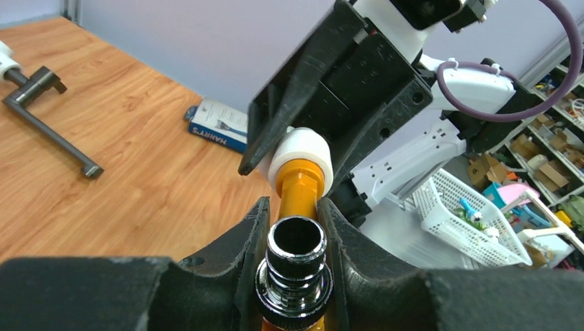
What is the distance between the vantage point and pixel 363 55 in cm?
20.0

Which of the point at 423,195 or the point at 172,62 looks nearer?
the point at 172,62

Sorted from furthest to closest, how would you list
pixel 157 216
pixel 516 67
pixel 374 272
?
pixel 516 67
pixel 157 216
pixel 374 272

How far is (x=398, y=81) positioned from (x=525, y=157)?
507.2 cm

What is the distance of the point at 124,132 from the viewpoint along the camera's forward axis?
55.9cm

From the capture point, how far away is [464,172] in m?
4.034

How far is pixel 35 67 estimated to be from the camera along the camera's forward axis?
0.559 m

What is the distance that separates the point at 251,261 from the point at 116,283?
0.051 metres

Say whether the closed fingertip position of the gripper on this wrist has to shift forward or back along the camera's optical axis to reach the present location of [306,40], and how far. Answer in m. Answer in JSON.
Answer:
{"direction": "forward", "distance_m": 0.041}

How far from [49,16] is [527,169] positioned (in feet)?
15.892

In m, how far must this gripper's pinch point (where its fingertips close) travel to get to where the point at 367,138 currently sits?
0.083

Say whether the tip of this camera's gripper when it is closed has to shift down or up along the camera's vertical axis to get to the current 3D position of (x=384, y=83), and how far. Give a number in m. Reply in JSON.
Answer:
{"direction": "up", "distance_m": 0.077}

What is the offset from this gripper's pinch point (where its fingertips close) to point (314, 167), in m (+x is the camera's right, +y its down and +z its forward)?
(0.011, -0.018, 0.013)

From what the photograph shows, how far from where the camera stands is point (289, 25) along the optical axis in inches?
27.40

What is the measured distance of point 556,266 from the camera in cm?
306.7

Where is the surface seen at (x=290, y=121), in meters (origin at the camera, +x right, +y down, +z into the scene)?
(-0.004, -0.029, 0.183)

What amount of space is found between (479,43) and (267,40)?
1.585 ft

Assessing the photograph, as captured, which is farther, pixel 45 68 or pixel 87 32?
pixel 87 32

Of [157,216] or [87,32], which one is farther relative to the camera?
[87,32]

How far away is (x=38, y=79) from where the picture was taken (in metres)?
0.476

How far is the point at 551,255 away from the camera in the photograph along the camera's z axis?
2898 mm

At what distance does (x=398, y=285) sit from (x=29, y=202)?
0.518 m

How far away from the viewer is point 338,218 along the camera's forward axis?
116mm

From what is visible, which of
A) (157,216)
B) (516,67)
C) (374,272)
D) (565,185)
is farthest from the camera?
(565,185)

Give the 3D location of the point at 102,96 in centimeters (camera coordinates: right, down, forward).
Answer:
(-39.1, -14.5, 59.3)

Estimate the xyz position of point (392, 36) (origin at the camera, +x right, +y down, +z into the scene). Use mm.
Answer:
(65, -90, 203)

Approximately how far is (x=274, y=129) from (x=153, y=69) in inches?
27.27
